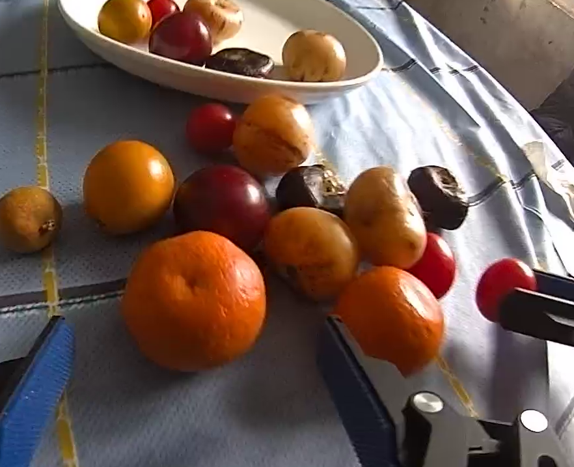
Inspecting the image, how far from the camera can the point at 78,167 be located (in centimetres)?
17.3

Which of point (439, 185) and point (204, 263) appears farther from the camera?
point (439, 185)

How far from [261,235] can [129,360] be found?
71 mm

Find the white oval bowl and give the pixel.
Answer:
(364, 66)

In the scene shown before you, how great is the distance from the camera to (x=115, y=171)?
0.139 m

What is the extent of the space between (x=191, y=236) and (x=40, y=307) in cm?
6.6

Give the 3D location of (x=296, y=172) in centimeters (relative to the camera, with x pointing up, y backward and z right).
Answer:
(2.9, -19.1, 0.5)

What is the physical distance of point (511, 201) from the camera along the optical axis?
273 millimetres

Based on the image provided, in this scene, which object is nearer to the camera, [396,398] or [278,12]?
[396,398]

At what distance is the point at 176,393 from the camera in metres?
0.127

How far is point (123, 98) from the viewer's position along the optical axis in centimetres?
21.4

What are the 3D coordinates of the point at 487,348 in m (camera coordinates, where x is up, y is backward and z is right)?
(-0.058, -0.184, 0.107)

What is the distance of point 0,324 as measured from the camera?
11.7cm

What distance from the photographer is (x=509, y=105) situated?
41.7 centimetres

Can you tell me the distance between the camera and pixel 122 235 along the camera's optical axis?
0.159 metres

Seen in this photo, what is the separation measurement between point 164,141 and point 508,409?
0.736ft

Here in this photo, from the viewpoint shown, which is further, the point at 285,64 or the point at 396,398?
the point at 285,64

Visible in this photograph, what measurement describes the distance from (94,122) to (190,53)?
71mm
